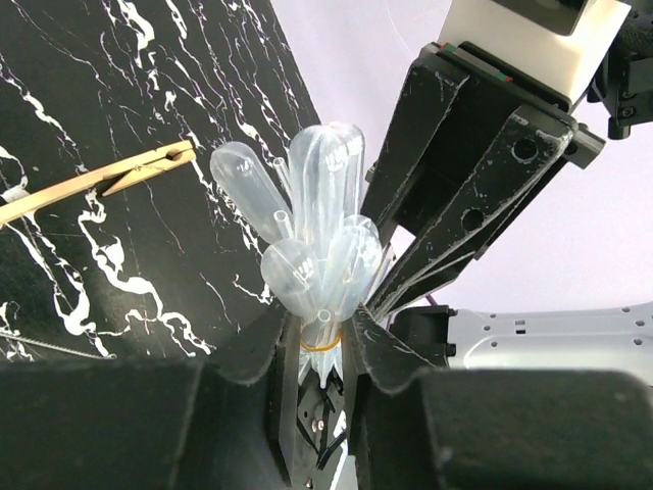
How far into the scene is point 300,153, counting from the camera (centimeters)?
11.2 centimeters
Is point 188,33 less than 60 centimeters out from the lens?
yes
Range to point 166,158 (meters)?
0.320 meters
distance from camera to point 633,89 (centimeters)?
18.6 centimeters
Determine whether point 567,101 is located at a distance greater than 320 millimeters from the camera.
no
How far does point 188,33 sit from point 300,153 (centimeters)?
34.2 centimeters
